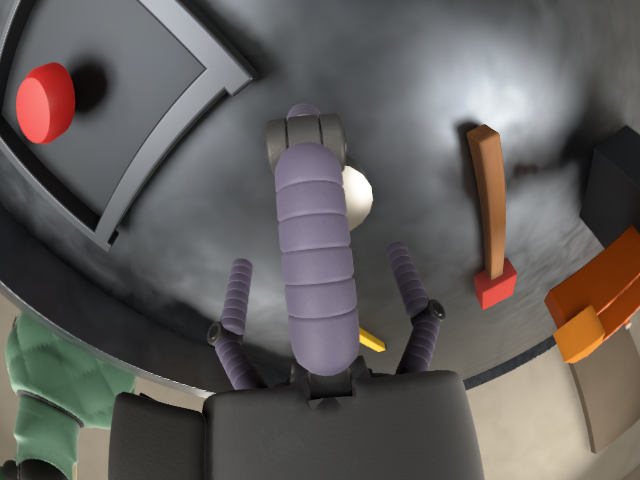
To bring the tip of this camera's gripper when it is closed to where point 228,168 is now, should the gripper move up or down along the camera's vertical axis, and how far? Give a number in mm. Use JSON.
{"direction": "up", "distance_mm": 35}

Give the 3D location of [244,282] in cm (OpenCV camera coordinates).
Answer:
(-4.5, 2.5, 13.7)

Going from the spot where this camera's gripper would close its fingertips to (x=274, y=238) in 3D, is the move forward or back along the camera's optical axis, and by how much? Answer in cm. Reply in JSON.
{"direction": "forward", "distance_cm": 5.5}

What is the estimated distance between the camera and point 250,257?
7.90 inches

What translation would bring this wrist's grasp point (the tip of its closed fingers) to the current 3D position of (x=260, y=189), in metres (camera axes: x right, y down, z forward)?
(-0.037, -0.023, 0.022)

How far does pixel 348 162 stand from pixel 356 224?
0.043 m

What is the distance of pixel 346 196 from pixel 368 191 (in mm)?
14

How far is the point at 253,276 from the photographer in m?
0.220

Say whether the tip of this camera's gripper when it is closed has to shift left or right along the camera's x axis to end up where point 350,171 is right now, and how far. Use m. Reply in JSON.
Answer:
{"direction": "right", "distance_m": 0.019}

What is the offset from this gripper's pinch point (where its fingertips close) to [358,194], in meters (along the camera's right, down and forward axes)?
(0.025, -0.016, 0.005)

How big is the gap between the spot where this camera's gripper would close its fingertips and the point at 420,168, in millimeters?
83

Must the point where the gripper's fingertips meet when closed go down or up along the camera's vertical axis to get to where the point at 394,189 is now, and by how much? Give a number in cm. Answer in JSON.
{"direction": "up", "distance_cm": 2.5}

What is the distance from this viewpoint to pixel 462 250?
8.58 inches

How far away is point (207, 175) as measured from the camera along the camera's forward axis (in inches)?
5.60

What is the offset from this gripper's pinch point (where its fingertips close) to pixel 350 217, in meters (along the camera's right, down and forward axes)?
(0.022, -0.004, 0.016)

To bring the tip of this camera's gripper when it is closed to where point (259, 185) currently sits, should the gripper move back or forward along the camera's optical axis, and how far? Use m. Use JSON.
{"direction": "forward", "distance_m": 0.020}

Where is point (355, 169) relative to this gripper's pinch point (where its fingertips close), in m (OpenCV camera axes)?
(0.023, -0.029, -0.002)

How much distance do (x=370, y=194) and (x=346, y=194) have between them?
0.053 feet

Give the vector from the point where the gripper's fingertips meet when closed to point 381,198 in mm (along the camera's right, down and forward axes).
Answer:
(47, -19, 35)

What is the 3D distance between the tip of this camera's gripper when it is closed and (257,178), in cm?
5.0
